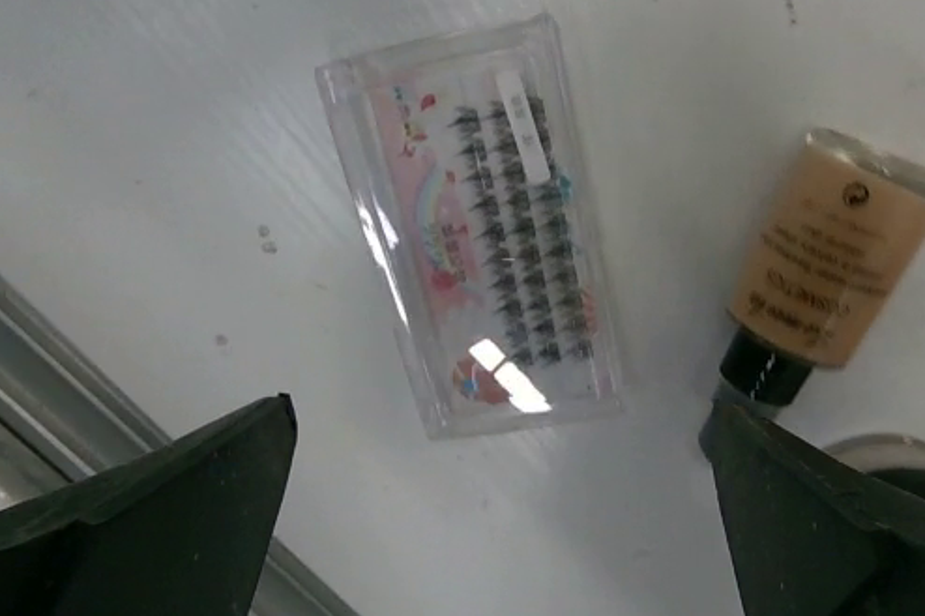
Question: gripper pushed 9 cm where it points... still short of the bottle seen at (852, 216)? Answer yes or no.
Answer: no

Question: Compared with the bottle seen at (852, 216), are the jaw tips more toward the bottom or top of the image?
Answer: The jaw tips are nearer the bottom of the image than the bottle seen at (852, 216).

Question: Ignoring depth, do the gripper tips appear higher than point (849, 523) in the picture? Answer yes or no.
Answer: Yes.

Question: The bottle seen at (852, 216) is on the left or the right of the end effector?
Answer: Right for the bottle seen at (852, 216).

